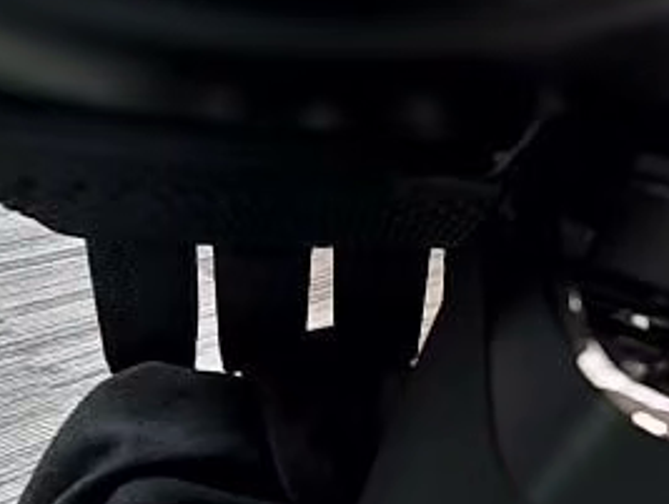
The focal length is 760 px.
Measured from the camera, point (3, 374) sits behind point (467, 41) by 24.3 inches.
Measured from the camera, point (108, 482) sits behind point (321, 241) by 1.0 inches.
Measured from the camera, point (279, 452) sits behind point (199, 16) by 1.9 inches.
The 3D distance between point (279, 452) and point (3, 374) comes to 25.3 inches.
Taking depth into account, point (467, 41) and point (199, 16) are 0.7 inches apart.
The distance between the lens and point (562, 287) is 2.2 inches.
